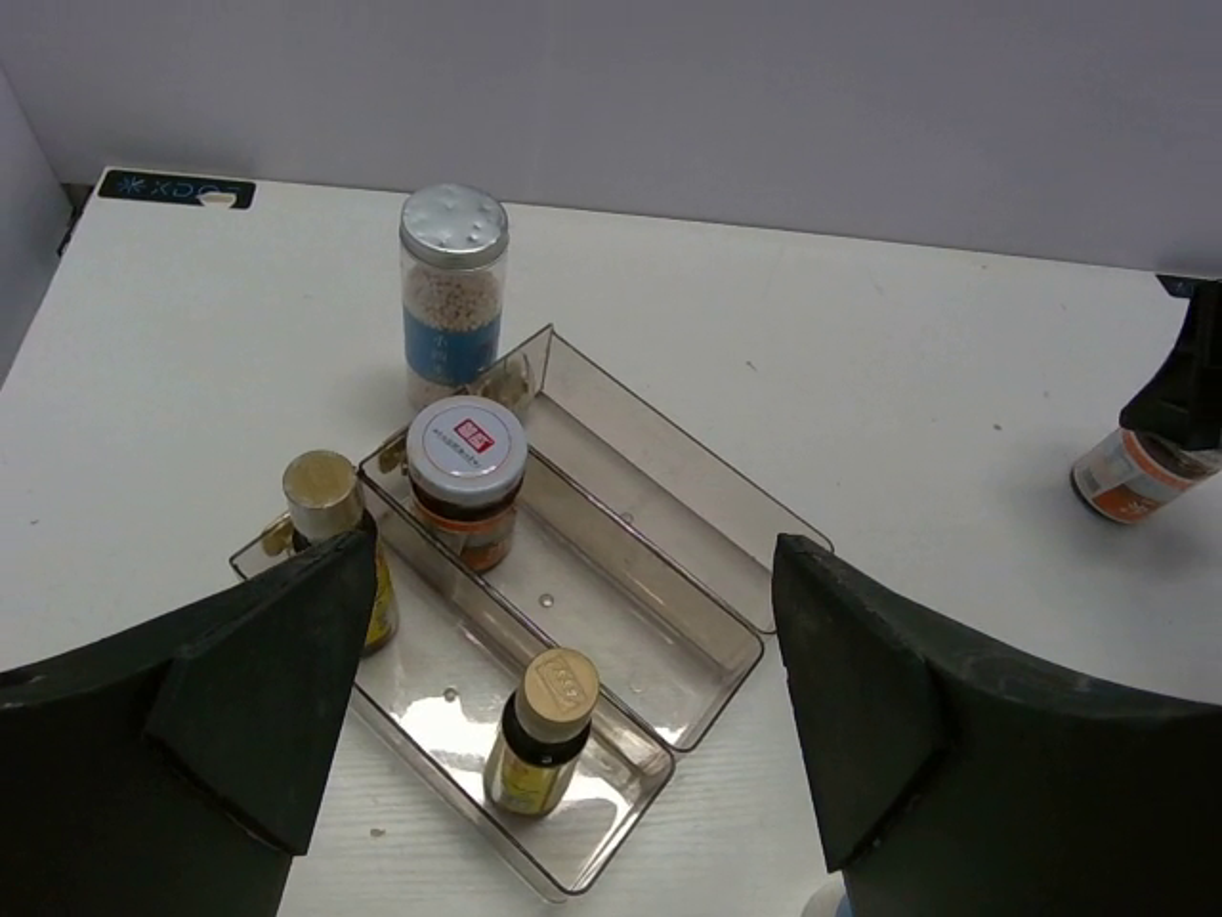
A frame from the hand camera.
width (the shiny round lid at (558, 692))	3 cm
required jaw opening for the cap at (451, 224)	6 cm
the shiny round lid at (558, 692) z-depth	26 cm
